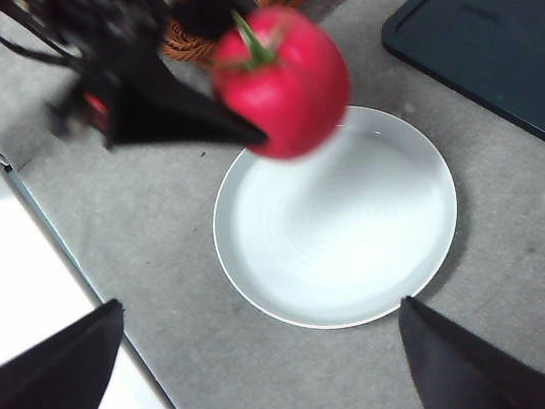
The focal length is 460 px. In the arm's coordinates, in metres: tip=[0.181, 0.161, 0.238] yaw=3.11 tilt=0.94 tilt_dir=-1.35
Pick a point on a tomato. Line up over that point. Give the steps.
Tomato: at (284, 81)
Where the gripper would land: (366, 407)
Offset right in the image ≈ -0.004 m
Offset up in the image ≈ 0.125 m
Image right, in the arm's axes = (cos(yaw), sin(yaw)) = (cos(3.11), sin(3.11)) = (-1.000, 0.032)
Image up, in the arm's axes = (-sin(yaw), cos(yaw)) = (-0.032, -1.000)
Move = offset right × image right + offset up × image up = -0.004 × (-1.000, 0.032) + 0.125 × (-0.032, -1.000) = (0.000, -0.125) m
Target = tip + move = (0.181, 0.161) + (0.000, -0.125) = (0.181, 0.036) m
Length of the move = √(0.000² + (-0.125)²) = 0.125 m
Already lined up (within 0.02 m)? 0.125 ≥ 0.02, so no
